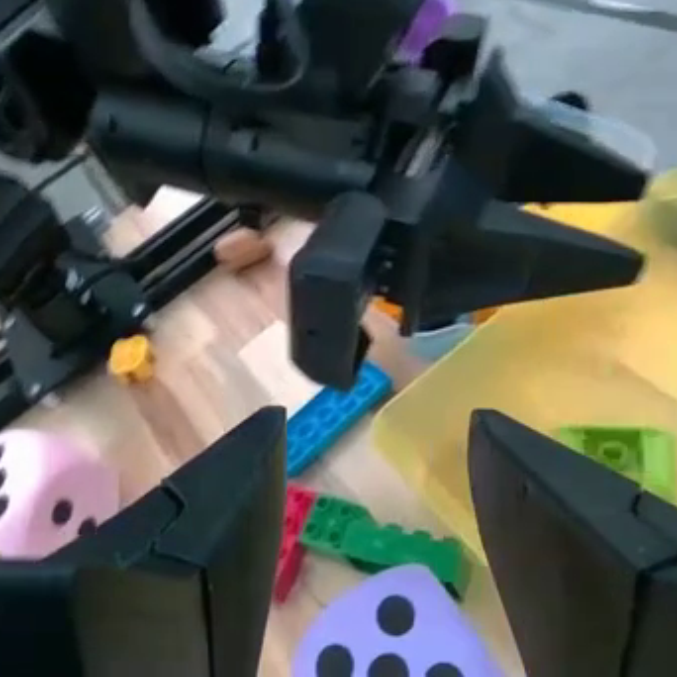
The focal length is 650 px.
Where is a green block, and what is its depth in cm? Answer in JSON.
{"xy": [333, 511], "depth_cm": 37.8}
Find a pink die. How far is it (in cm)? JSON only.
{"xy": [34, 491], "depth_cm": 39.5}
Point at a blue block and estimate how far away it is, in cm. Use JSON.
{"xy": [333, 410], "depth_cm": 43.0}
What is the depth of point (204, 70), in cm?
21.9
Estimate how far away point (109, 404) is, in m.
0.526
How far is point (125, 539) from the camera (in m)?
0.062
